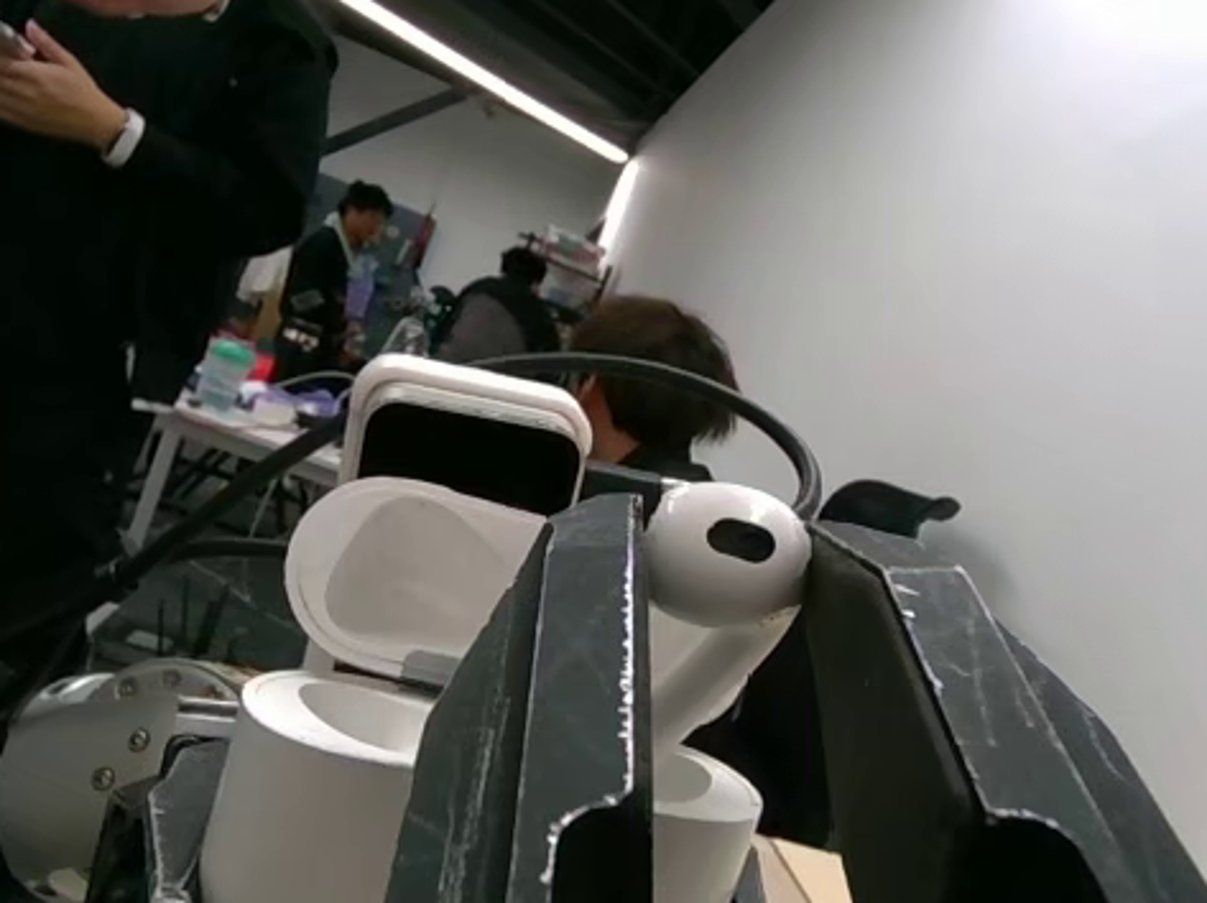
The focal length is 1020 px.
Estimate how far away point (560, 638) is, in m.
0.070
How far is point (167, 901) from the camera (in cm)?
12.7
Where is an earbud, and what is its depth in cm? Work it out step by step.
Position in the image: (728, 547)
Edges: (728, 485), (728, 623)
Apparent size = 623 − 485 = 138 px
Physical size ≈ 1.4 cm
Depth = focal length × physical size ÷ apparent size = 1020 × 1.4 ÷ 138 = 10.3 cm
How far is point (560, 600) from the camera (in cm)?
7.4
